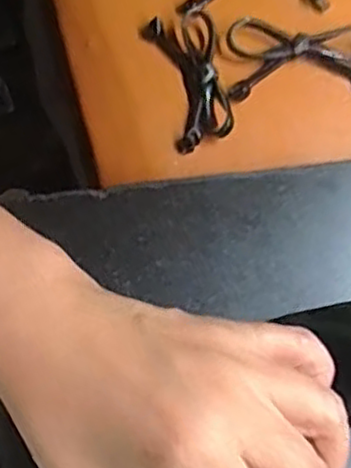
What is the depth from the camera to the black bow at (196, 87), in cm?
37.0
